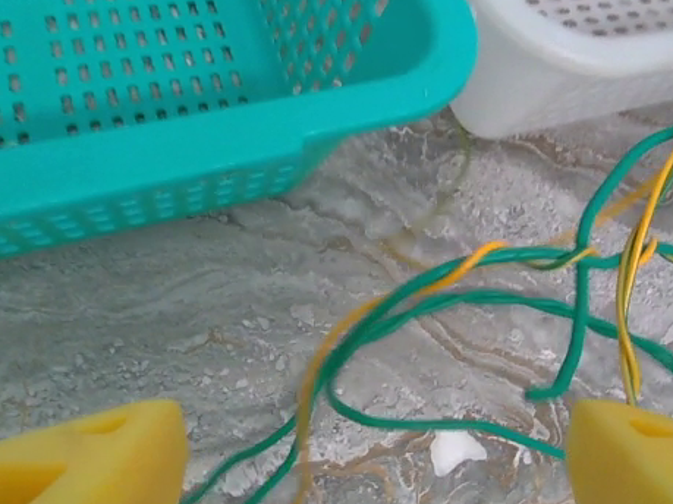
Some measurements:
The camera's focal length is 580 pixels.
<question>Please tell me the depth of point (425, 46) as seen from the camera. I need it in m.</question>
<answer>0.160 meters</answer>
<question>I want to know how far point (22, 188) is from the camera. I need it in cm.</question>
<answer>12.1 centimeters</answer>
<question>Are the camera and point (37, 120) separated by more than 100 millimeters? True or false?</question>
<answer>true</answer>
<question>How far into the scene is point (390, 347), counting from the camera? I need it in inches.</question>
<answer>9.0 inches</answer>
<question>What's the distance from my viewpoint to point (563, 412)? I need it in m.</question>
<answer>0.229 meters</answer>
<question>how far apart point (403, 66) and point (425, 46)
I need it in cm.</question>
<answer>1.1 centimeters</answer>
